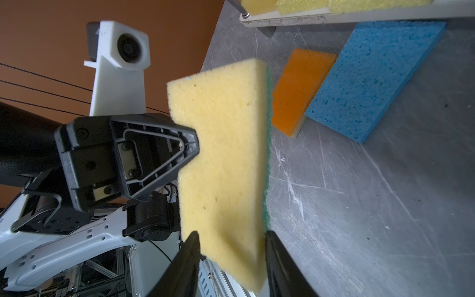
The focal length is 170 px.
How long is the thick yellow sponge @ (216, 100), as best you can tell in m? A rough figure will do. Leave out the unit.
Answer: 0.11
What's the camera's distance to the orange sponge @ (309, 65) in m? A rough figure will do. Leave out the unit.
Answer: 0.24
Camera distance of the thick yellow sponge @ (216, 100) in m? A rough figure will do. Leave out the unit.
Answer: 0.09
